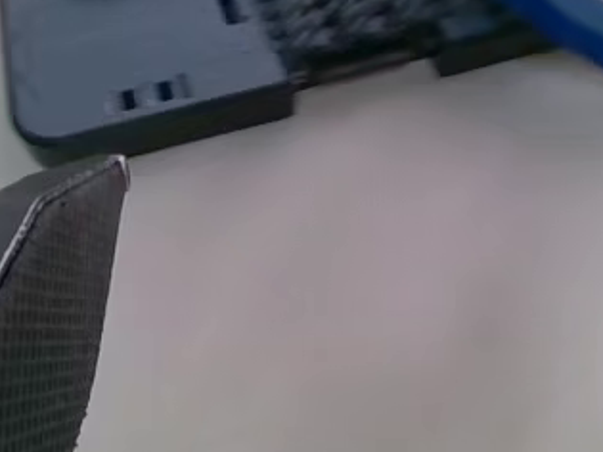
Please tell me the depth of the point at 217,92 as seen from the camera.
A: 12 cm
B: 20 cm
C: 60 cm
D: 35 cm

B

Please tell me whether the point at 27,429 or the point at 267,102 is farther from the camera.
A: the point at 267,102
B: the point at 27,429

A

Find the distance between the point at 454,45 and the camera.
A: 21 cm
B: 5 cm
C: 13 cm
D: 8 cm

A

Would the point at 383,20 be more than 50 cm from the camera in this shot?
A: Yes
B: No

B

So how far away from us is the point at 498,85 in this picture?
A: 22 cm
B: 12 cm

A

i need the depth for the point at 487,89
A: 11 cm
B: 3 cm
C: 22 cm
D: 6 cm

C

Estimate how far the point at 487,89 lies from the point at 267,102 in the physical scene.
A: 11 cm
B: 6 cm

B

